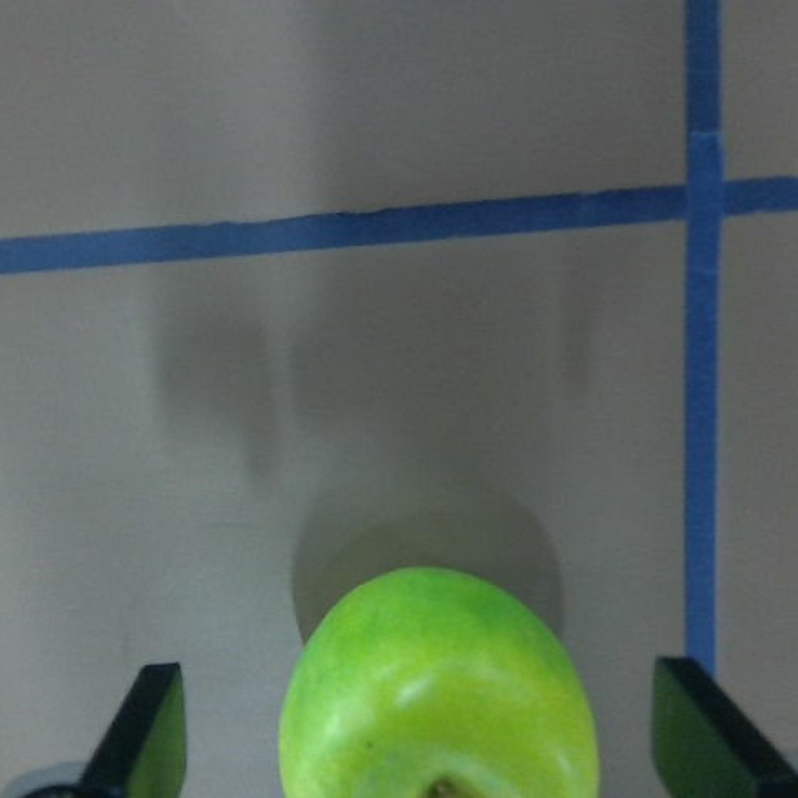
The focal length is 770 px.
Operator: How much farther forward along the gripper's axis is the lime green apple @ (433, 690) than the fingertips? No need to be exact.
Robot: 0.02 metres
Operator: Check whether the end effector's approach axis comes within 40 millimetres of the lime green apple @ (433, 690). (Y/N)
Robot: Y
